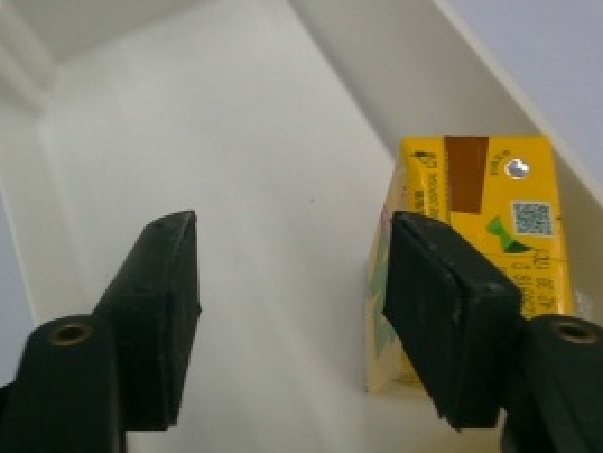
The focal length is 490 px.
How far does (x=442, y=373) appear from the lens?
0.273 feet

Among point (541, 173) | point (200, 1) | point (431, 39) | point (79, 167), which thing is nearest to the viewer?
point (541, 173)

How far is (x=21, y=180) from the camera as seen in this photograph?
0.781ft

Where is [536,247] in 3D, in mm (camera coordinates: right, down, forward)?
(57, 5, 122)

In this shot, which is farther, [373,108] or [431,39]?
[373,108]

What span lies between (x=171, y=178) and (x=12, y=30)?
0.11 metres

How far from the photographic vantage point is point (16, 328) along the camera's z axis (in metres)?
0.23

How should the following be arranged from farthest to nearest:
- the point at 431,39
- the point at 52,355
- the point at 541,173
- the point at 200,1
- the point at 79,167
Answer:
1. the point at 200,1
2. the point at 79,167
3. the point at 431,39
4. the point at 541,173
5. the point at 52,355

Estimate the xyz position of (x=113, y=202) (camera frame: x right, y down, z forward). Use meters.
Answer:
(-0.100, -0.013, 0.252)

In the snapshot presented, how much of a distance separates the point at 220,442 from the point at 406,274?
14.9cm

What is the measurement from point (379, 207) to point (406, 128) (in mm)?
41

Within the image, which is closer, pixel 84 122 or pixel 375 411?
pixel 375 411

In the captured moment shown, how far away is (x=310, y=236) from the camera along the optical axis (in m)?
0.24

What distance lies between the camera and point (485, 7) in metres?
0.30

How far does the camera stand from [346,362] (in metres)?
0.22

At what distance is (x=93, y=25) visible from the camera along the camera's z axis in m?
0.28

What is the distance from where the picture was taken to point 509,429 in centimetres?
7.4

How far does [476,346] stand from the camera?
0.08 m

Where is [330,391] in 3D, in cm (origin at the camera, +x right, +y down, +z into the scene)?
(1.2, 7.2, 21.2)

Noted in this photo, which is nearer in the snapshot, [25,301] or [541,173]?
[541,173]

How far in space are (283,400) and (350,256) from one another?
0.240 ft

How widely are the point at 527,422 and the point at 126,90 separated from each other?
27.0 centimetres

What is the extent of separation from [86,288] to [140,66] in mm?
136
